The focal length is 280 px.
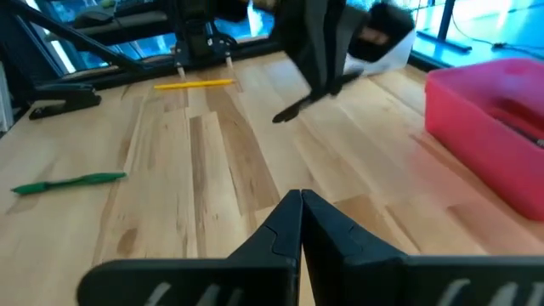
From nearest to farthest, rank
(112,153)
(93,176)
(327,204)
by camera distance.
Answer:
(327,204), (93,176), (112,153)

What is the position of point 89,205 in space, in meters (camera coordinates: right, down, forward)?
(-0.211, 0.058, 0.306)

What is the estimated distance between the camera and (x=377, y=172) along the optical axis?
0.297 meters

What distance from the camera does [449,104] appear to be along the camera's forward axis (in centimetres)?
28.9

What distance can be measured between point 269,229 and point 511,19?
14.389 ft

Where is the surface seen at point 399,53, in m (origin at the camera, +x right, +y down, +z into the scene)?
(0.212, -0.175, 0.479)

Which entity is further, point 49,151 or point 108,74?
point 108,74

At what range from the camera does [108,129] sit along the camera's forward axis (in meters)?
0.442

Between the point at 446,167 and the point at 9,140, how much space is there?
63.9cm

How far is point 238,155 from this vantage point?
13.74 inches

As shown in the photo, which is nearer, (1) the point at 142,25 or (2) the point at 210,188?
(2) the point at 210,188

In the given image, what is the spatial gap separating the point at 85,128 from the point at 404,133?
0.491m

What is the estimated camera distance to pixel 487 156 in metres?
0.256

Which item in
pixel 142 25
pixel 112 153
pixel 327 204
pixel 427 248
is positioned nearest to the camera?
pixel 327 204

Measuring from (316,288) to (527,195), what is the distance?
0.245m

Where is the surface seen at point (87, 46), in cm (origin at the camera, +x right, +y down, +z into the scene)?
(-37.2, -20.9, 53.4)

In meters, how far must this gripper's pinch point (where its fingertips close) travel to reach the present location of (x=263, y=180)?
0.201

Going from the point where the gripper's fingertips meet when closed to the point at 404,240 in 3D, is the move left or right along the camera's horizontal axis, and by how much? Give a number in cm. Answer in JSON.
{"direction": "right", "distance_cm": 9.6}

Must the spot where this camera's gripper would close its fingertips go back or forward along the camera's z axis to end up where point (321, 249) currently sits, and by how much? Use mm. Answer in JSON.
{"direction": "back", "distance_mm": 35}

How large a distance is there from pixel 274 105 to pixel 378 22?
0.228m

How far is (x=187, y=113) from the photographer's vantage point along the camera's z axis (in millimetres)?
455

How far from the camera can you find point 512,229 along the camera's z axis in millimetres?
227

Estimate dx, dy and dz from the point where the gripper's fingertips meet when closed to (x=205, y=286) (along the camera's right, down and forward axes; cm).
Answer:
(-2.0, -0.1, -7.4)

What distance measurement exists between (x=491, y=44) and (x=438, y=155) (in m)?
3.233

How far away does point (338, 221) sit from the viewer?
7.7cm

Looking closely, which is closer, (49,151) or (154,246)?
(154,246)

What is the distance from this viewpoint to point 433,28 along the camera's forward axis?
3.259m
